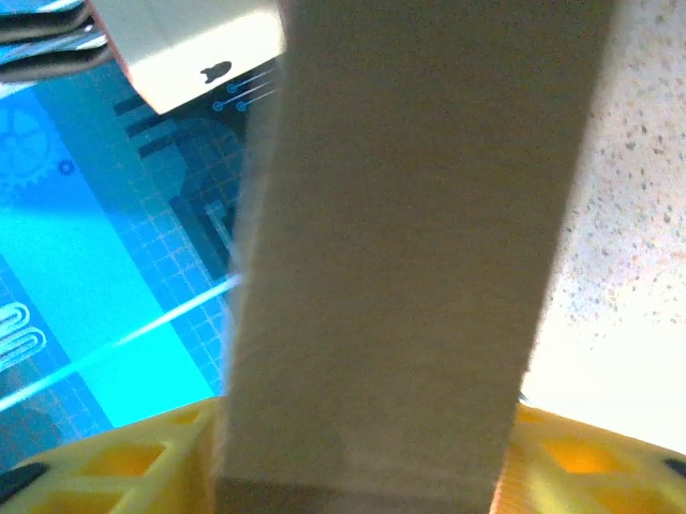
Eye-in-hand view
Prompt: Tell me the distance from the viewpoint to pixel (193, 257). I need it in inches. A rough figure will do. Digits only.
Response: 32

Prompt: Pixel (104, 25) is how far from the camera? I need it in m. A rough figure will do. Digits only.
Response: 0.40

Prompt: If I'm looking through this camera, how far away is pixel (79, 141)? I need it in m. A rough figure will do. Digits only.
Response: 0.75

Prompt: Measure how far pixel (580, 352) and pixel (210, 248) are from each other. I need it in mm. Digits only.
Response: 671

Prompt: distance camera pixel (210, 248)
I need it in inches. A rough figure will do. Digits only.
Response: 32

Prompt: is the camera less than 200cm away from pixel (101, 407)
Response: yes

